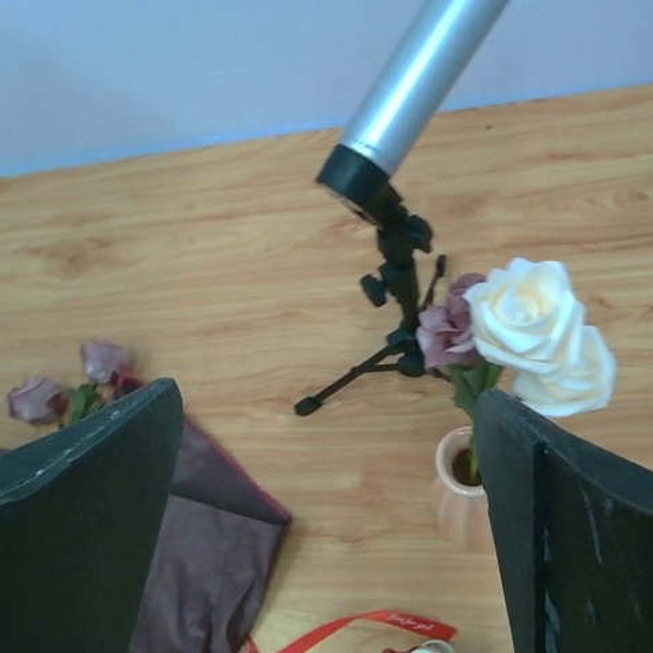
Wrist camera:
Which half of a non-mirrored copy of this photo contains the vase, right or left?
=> right
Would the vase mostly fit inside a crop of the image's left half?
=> no
